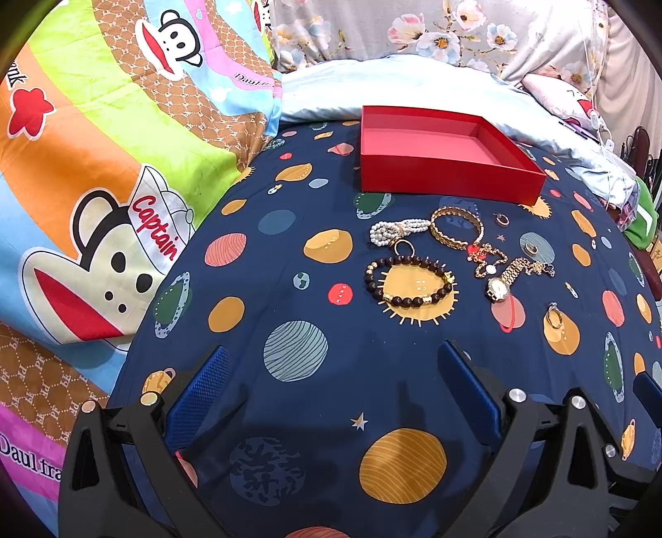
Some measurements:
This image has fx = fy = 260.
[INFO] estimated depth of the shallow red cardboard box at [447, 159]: 0.234 m
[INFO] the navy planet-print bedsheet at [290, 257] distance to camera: 0.231 m
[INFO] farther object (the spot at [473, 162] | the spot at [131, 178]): the spot at [473, 162]
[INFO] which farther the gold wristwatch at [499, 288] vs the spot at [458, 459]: the gold wristwatch at [499, 288]
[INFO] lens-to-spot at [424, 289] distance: 0.197 m
